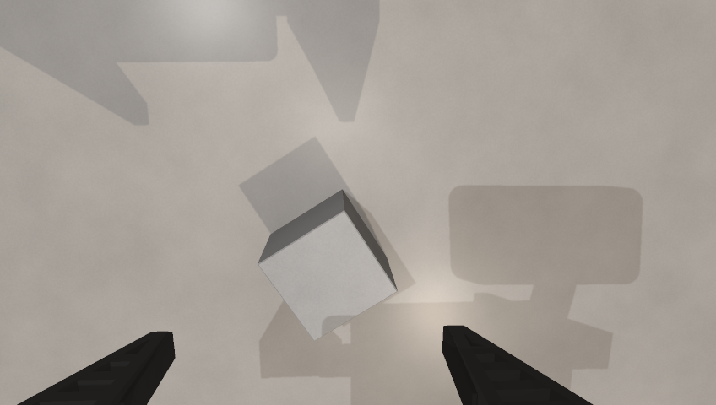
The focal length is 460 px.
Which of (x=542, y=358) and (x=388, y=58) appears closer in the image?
(x=388, y=58)

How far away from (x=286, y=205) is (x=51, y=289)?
129 millimetres

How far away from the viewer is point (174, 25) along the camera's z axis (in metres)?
0.211

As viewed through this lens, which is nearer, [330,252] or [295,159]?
[330,252]

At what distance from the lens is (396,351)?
10.09 inches

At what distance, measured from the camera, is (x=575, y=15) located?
219 mm

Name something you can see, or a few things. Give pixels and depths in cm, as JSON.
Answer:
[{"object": "block", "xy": [328, 266], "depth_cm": 19.6}]

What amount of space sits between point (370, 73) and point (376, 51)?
0.010 m

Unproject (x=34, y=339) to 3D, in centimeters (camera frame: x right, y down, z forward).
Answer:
(-17.1, 7.2, 24.3)

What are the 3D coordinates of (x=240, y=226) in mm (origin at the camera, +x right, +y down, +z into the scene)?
(-60, 12, 235)

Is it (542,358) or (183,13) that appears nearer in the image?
(183,13)

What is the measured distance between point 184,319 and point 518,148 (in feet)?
0.640

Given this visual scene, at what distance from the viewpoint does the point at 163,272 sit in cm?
23.9

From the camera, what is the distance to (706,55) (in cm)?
22.7

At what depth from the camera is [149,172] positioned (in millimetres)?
226

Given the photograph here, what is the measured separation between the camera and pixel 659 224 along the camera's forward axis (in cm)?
24.7

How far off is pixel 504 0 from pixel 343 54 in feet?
0.261

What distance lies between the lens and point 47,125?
219 mm
